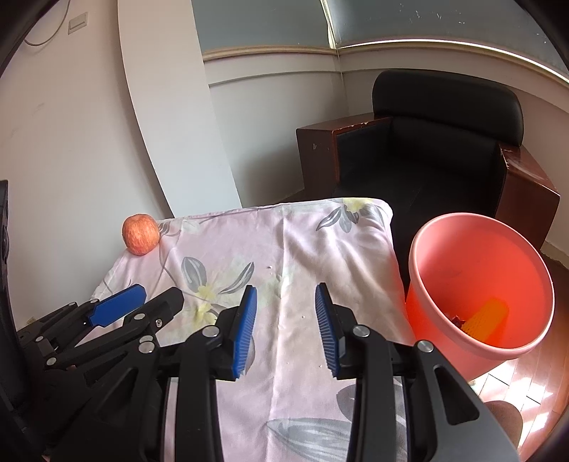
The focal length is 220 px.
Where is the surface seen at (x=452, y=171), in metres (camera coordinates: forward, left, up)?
(0.702, -0.713, 0.266)

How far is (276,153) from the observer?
45.93 inches

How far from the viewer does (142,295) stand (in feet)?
0.49

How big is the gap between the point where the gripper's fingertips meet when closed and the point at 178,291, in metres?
0.08

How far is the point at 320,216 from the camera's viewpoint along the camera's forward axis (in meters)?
0.35

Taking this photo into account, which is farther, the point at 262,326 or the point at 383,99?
the point at 383,99

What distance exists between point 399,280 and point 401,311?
0.05m

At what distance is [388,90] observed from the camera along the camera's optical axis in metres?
0.83

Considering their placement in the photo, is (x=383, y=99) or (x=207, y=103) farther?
(x=383, y=99)

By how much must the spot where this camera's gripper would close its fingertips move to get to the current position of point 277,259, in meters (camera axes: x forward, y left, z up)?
(0.170, 0.011, 0.002)

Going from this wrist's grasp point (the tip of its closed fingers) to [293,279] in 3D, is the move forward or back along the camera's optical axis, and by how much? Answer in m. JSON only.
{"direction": "forward", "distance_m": 0.139}

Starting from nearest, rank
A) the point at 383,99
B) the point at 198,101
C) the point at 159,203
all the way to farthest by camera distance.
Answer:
1. the point at 198,101
2. the point at 159,203
3. the point at 383,99

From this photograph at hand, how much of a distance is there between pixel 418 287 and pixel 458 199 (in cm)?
60.0

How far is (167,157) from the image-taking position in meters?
0.64

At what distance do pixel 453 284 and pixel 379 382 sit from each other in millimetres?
365

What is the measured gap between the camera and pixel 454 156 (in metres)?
0.68

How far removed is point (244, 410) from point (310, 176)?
80.7 centimetres

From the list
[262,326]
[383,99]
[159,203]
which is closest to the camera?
[262,326]

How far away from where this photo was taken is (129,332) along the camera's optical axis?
3.12 inches

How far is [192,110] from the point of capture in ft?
2.02

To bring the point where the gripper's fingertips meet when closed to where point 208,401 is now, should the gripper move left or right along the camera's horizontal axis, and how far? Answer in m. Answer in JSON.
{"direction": "left", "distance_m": 0.022}

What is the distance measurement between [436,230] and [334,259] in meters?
0.15

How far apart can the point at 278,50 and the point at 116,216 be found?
3.542ft

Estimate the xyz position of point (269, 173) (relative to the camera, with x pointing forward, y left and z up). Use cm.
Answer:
(119.7, 9.0, 33.9)

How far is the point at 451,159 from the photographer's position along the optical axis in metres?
0.69

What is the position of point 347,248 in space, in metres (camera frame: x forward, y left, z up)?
(0.284, -0.083, -0.019)

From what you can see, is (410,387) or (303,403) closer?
(410,387)
